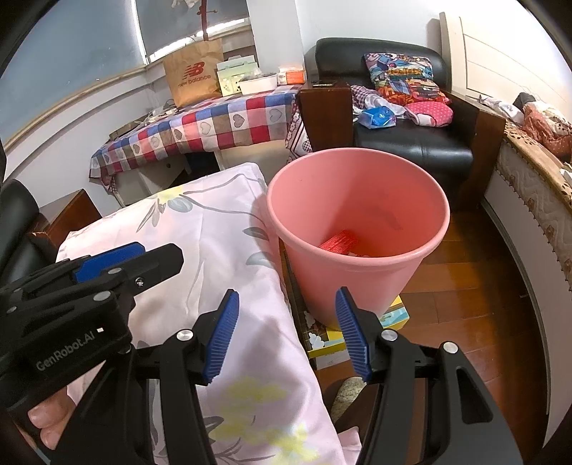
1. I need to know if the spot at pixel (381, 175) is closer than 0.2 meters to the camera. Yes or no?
No.
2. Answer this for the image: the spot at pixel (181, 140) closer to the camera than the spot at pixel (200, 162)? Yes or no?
Yes.
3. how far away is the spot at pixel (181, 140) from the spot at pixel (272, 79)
0.510 meters.
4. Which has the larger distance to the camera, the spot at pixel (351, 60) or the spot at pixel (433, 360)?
The spot at pixel (351, 60).
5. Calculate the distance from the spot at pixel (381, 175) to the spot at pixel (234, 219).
0.240 meters.
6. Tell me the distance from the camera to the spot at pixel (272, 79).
0.851 meters.
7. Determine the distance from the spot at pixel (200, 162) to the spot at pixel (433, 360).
1.724 meters.
